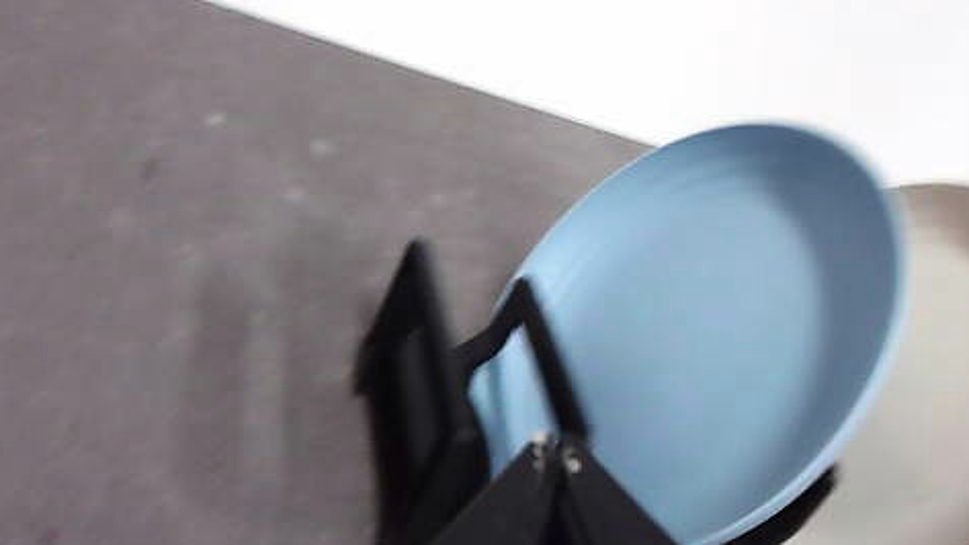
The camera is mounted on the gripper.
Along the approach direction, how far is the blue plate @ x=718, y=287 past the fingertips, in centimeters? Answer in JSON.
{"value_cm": 26.5}

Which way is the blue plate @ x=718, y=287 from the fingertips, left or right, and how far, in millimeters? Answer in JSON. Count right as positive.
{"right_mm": 72}

